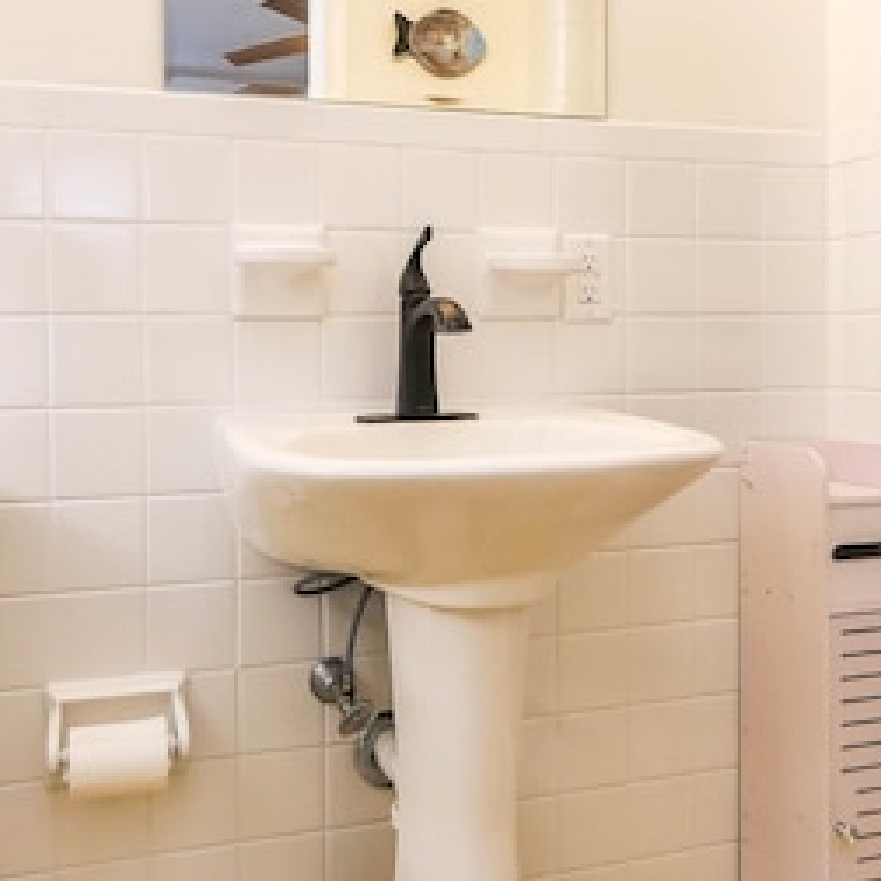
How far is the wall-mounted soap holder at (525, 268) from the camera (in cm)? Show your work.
Edge pixels: (482, 269), (581, 269)
True size ≈ 13.3 cm
Size in pixels = 581 - 482 = 99 px
Focal length ≈ 950 px
Depth = focal length * true size / size in pixels = 950 * 13.3 / 99 = 127.6 cm
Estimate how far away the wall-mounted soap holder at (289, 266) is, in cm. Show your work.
Edge pixels: (232, 259), (334, 259)
True size ≈ 12.7 cm
Size in pixels = 334 - 232 = 102 px
Depth = focal length * true size / size in pixels = 950 * 12.7 / 102 = 118.3 cm
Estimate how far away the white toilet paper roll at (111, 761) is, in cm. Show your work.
Edge pixels: (63, 764), (174, 749)
True size ≈ 12.4 cm
Size in pixels = sqrt((174 - 63)^2 + (764 - 749)^2) = 112 px
Depth = focal length * true size / size in pixels = 950 * 12.4 / 112 = 105.2 cm
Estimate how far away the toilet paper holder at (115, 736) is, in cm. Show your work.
Edge pixels: (45, 733), (191, 733)
True size ≈ 17.1 cm
Size in pixels = 191 - 45 = 146 px
Depth = focal length * true size / size in pixels = 950 * 17.1 / 146 = 111.3 cm
